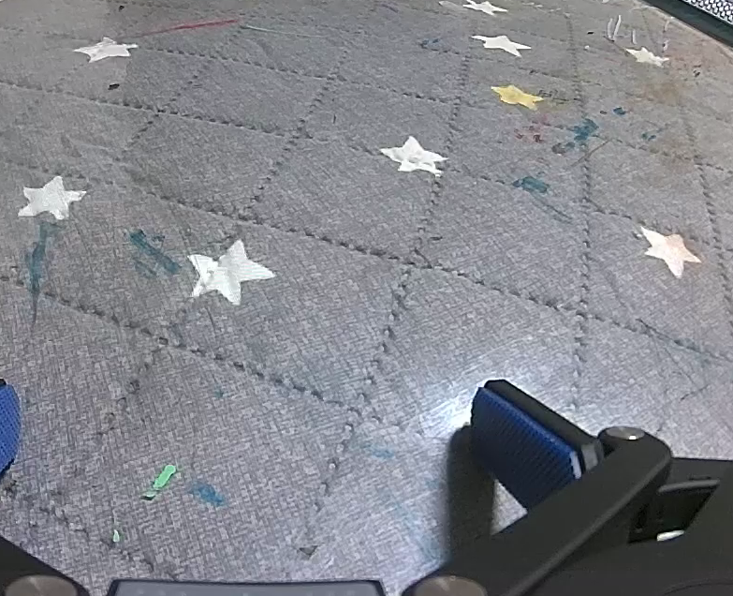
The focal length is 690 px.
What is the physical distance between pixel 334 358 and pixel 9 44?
0.801ft

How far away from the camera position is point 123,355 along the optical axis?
0.165 metres

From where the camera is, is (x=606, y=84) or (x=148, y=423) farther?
(x=606, y=84)

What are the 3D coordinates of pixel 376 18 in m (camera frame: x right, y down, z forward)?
(0.008, -0.143, 0.343)

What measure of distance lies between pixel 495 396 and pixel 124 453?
0.079 meters

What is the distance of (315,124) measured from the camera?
0.837ft

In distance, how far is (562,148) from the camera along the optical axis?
0.856ft

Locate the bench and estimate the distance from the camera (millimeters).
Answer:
(292, 184), 225 millimeters

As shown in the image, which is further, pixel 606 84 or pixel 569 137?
pixel 606 84

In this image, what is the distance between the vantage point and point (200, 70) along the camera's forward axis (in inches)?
11.13

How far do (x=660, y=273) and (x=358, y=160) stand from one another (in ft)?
0.358

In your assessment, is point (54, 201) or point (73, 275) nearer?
point (73, 275)

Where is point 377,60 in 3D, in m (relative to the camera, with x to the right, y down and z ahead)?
(0.007, -0.106, 0.304)

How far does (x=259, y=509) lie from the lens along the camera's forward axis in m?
0.140

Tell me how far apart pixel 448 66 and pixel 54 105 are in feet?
0.570

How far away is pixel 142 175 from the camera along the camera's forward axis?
22.1 cm

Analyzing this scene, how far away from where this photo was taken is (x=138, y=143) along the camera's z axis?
236mm

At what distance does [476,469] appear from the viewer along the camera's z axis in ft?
0.502
